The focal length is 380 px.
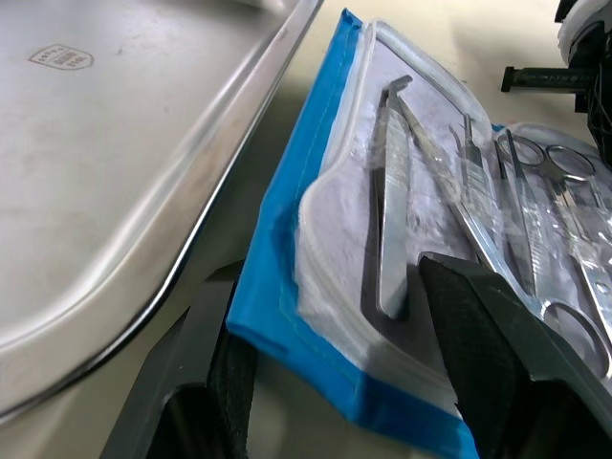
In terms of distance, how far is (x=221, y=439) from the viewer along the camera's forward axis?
6.3 centimetres

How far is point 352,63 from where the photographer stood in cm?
14.5

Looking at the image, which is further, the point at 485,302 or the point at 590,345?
the point at 590,345

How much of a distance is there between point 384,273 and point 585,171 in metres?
0.13

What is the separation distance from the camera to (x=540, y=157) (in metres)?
0.16

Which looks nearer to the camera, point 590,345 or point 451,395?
point 451,395

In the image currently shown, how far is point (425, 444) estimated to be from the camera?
0.08 meters

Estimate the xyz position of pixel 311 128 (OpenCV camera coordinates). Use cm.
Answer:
(0.1, -3.0, 11.0)

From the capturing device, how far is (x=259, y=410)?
0.09m

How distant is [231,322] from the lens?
6.6 cm

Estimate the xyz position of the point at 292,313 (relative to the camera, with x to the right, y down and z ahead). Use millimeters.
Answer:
(-3, 16, 72)

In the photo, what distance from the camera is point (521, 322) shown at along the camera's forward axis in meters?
0.07

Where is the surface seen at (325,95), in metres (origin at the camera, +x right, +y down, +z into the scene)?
(0.006, -0.045, 0.124)

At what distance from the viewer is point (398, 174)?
0.12 metres

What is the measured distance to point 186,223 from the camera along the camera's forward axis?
8.9cm

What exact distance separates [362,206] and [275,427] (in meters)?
0.06

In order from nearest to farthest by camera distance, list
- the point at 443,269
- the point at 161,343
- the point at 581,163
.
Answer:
the point at 161,343
the point at 443,269
the point at 581,163

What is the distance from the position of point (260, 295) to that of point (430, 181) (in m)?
0.08

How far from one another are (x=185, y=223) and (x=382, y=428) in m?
0.06

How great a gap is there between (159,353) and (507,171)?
0.463ft

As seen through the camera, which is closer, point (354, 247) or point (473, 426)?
point (473, 426)

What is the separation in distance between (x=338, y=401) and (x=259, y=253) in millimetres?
32

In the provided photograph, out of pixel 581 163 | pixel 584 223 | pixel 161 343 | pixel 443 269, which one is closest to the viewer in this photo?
pixel 161 343
